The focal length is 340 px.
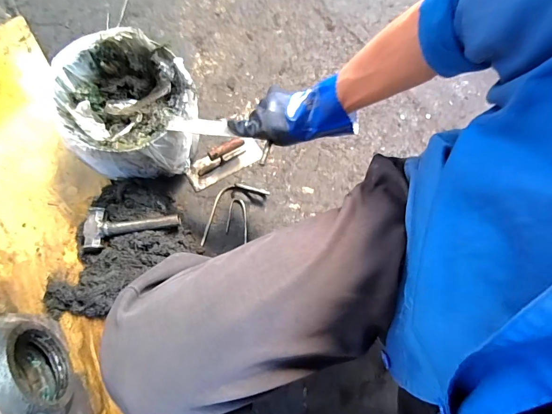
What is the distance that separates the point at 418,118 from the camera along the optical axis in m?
0.918

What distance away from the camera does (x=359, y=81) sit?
48.3 cm

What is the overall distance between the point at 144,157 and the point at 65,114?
0.200 m

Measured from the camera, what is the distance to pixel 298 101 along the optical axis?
1.887 ft

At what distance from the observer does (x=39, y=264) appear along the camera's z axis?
79.1 centimetres

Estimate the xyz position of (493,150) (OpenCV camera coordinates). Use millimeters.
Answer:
(169, -44, 269)

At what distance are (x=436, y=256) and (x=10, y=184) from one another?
3.272 feet

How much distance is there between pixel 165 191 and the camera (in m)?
0.836

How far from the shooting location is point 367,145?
0.902 m

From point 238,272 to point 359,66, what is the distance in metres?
0.335

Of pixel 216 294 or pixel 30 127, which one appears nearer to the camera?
pixel 216 294

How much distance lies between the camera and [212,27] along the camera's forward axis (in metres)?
1.049

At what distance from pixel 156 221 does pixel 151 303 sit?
20.17 inches

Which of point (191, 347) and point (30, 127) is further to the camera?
point (30, 127)

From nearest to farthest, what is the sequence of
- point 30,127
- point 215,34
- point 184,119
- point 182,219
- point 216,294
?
point 216,294, point 184,119, point 182,219, point 30,127, point 215,34

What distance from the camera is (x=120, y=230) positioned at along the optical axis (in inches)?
30.42

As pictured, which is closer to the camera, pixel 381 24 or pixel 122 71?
pixel 122 71

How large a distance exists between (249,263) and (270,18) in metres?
0.986

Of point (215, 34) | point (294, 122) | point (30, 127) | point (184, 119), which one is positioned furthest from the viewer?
point (215, 34)

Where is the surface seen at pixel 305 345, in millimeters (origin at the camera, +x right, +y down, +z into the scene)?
(27, 131, 325)

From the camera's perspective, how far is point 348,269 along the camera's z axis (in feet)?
1.113

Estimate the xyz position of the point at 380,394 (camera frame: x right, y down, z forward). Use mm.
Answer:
(217, 389, 716)

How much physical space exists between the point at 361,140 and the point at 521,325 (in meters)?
0.775
